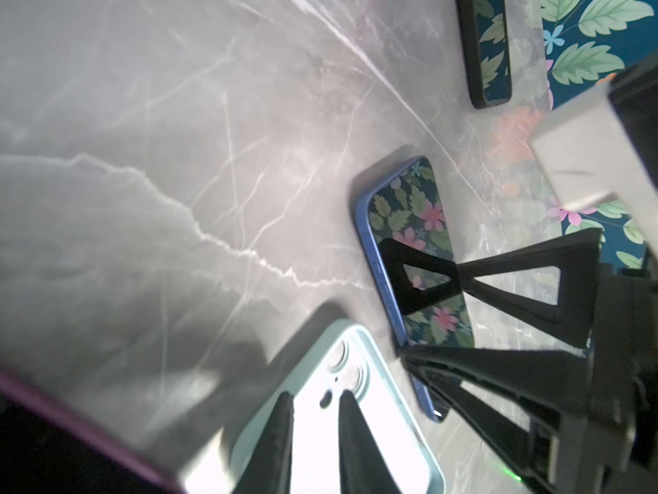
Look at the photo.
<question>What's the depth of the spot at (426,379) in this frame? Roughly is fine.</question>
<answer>154 millimeters</answer>
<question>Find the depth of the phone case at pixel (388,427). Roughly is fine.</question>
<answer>155 millimeters</answer>
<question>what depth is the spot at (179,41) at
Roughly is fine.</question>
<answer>88 millimeters</answer>
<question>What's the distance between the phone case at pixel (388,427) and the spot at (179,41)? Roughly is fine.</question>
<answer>190 millimeters</answer>
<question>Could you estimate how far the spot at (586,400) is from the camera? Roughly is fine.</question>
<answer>101 millimeters</answer>
